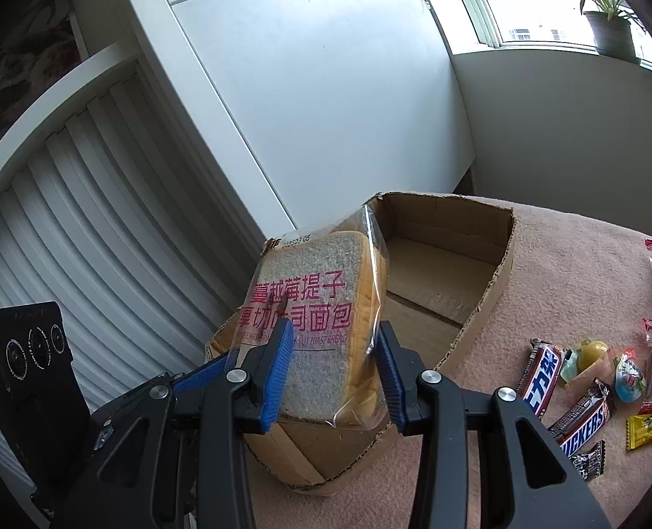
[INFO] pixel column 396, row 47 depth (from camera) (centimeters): 34.1
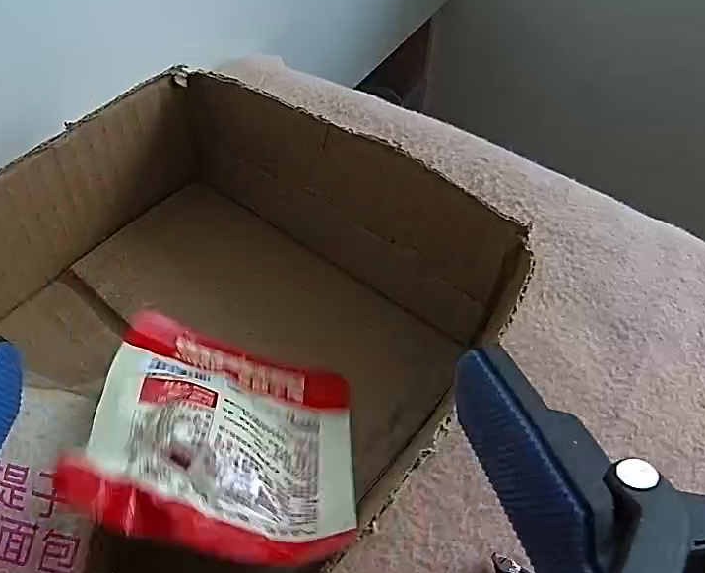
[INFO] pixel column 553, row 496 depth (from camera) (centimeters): 8.2
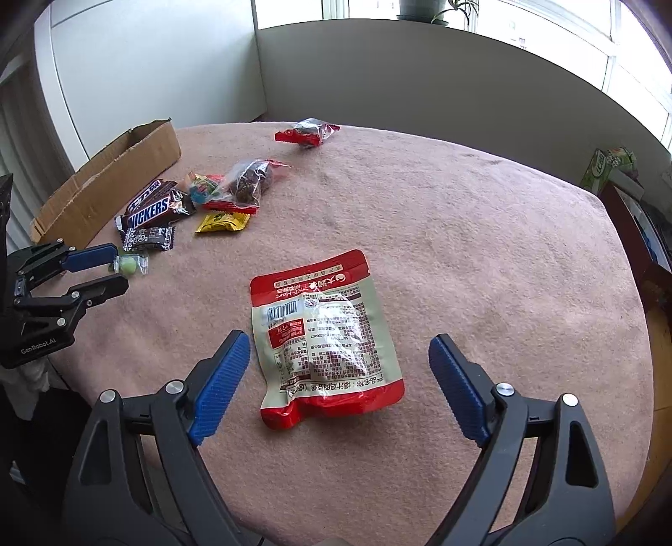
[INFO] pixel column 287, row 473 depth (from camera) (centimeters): 9.4
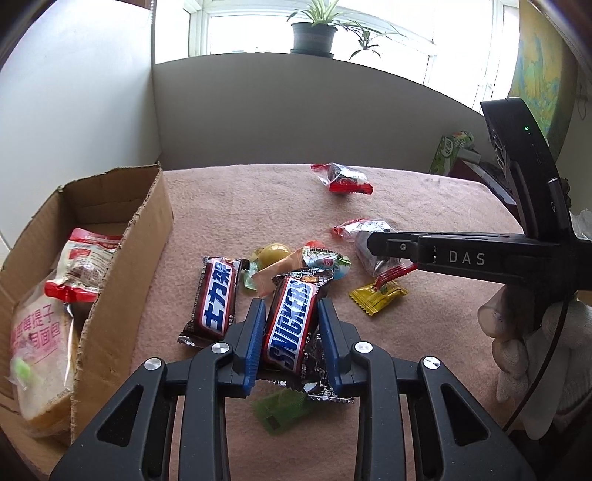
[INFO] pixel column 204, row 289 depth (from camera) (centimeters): 14.3
